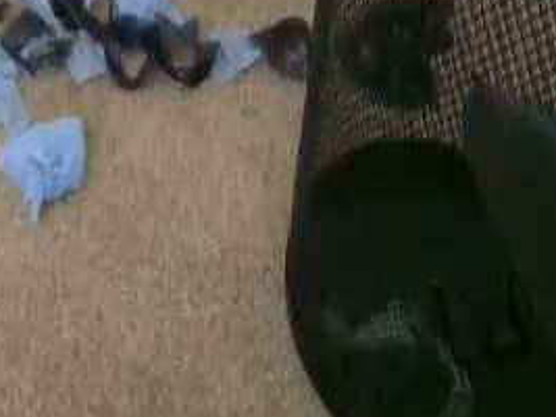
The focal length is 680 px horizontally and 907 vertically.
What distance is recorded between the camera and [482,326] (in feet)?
1.429

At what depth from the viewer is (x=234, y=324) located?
410 mm

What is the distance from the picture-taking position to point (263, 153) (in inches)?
19.00

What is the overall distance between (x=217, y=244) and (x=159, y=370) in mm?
77

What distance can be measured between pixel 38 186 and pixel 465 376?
27.0cm

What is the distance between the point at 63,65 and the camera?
1.610 ft

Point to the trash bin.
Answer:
(467, 230)

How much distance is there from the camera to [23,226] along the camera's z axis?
0.414m

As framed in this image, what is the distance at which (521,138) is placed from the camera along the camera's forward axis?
0.391 feet

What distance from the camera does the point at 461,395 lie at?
409 millimetres

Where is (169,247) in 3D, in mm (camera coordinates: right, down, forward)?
(-69, 18, 428)

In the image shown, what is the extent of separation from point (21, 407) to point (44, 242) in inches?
3.33

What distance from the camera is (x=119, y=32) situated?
0.507 metres

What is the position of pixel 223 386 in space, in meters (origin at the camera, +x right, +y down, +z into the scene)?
(-0.031, 0.074, 0.389)
